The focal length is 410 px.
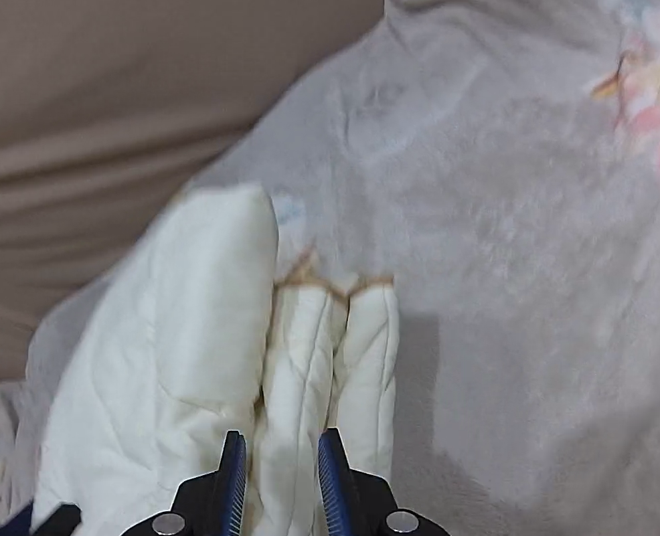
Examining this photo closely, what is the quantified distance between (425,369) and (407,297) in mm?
53

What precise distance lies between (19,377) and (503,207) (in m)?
1.09

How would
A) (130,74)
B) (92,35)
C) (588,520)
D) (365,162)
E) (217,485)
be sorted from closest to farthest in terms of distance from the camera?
(217,485)
(588,520)
(365,162)
(92,35)
(130,74)

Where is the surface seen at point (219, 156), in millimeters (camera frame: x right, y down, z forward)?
(-164, -177, 609)

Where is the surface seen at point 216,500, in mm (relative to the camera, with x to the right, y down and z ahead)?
(-25, 51, 79)

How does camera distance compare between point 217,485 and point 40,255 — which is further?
point 40,255

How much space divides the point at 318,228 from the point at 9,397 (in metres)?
0.94

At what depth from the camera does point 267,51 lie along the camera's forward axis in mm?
507

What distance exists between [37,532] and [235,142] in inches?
22.23

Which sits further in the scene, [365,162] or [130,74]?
[130,74]

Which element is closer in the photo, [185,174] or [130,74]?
[130,74]

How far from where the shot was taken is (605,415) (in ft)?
0.43

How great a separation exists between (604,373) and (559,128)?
182 mm

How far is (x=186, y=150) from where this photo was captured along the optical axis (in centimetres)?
58.6

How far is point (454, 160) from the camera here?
297mm

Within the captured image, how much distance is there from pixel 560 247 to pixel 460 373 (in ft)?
0.29

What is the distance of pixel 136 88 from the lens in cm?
48.6

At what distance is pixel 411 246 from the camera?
0.27 m

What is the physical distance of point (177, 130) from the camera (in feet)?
1.81

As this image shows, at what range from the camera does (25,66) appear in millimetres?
397

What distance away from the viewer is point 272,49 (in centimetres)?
50.7

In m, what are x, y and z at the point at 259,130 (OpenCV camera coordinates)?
(-0.094, -0.199, 0.561)

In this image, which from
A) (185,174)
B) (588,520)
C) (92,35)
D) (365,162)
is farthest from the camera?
(185,174)
